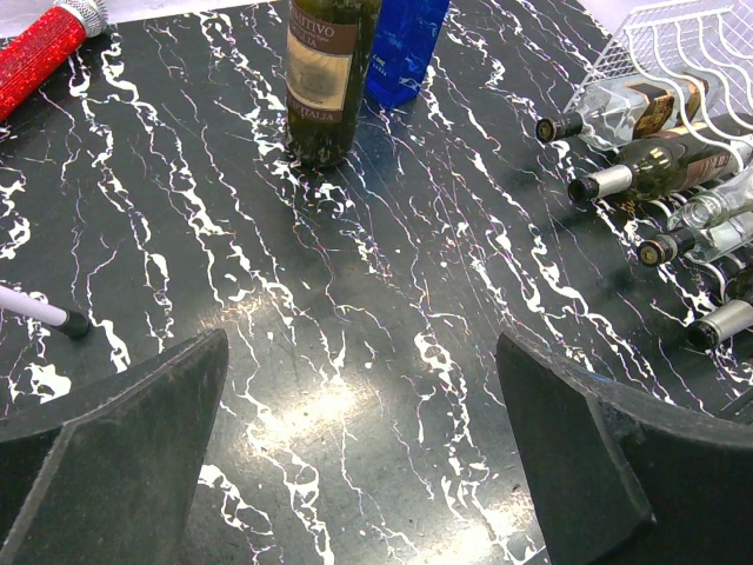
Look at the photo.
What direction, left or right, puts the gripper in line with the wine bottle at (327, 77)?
left
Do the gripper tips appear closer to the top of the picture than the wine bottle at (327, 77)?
no
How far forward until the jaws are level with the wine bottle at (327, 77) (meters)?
0.307 meters
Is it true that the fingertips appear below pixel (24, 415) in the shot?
no
